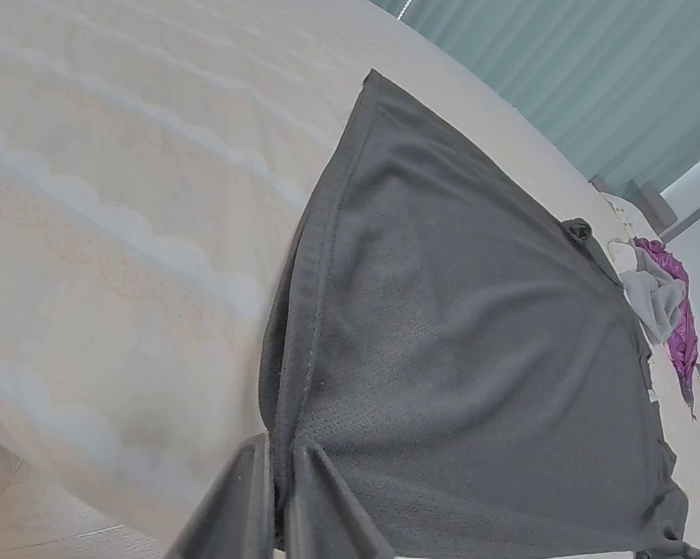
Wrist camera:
<question>Measure how far point x=150, y=229 and point x=39, y=394 are from each other. In inches, please.</question>
<answer>About 3.1 inches</answer>
<question>If you measured from the camera, how much farther would point x=280, y=69 be than point x=201, y=61? In inches, please.</question>
<answer>About 2.2 inches</answer>
<question>Please compute the straight-line distance between point x=450, y=293 and point x=201, y=61. In inches, please.</question>
<answer>About 9.9 inches</answer>
<question>Has point x=450, y=293 got more than 10 inches of space between it and the camera? Return a boolean.</question>
<answer>False</answer>
